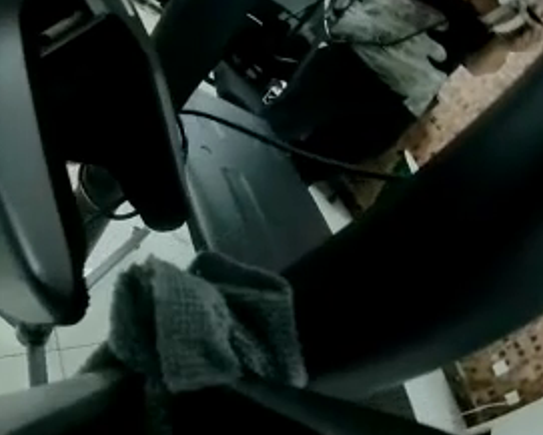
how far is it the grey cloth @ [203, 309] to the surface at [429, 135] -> The surface at [429, 135] lies at a distance from the grey cloth @ [203, 309] of about 297.0 cm.
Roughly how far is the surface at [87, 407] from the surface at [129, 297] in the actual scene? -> The distance from the surface at [87, 407] to the surface at [129, 297] is 4.0 cm.
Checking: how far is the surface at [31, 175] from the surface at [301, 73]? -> From the surface at [31, 175] to the surface at [301, 73] it is 112.1 cm.
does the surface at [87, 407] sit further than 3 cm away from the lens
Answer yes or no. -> yes
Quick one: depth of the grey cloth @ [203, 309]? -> The estimated depth of the grey cloth @ [203, 309] from the camera is 9.4 cm.
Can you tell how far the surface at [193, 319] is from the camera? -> The camera is separated from the surface at [193, 319] by 9.2 cm.
